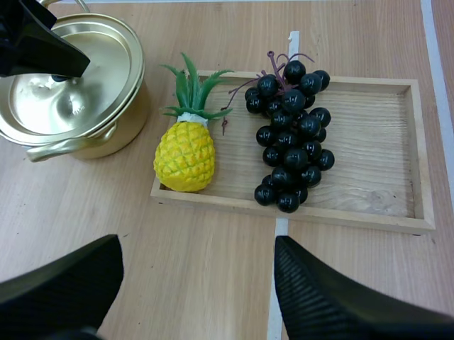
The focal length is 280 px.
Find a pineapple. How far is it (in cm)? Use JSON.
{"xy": [185, 151], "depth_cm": 24.2}
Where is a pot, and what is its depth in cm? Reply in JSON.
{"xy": [86, 117], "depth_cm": 26.4}
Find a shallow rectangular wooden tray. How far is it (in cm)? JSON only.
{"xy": [376, 188], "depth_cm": 26.8}
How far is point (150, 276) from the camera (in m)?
0.271
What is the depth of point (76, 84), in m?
0.275
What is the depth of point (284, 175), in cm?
24.5
